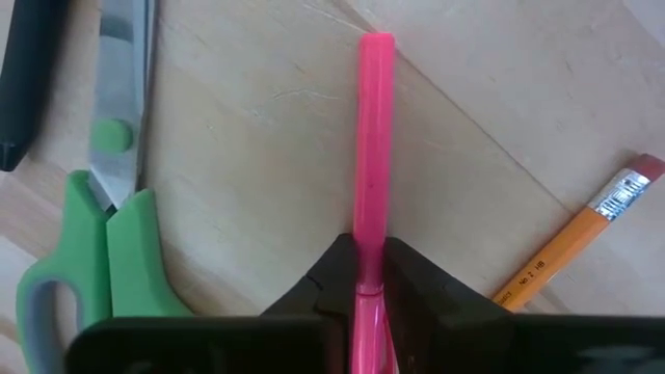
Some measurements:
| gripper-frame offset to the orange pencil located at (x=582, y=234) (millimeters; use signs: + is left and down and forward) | [-60, -10, -11] |
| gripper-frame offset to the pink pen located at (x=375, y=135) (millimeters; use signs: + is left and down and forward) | [-1, -37, -6] |
